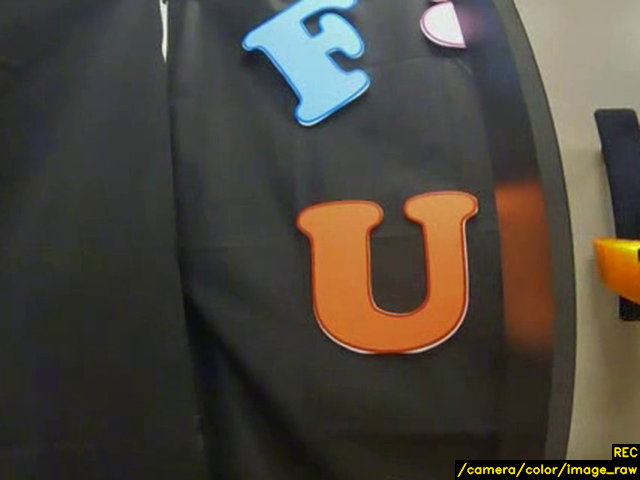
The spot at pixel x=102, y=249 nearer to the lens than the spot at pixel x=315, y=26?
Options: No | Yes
Yes
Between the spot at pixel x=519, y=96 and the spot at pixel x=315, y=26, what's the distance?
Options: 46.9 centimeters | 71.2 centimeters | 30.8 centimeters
71.2 centimeters
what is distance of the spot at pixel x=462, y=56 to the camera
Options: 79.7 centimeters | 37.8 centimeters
79.7 centimeters
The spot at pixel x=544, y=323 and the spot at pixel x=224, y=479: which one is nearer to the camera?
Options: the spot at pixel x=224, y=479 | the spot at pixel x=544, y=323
the spot at pixel x=544, y=323
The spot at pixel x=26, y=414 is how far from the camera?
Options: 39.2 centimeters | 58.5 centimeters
58.5 centimeters
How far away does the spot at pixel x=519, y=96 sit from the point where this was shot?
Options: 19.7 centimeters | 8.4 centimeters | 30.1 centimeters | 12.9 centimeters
30.1 centimeters
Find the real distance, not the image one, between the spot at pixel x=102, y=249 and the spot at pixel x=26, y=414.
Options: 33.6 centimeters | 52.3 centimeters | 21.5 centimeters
33.6 centimeters
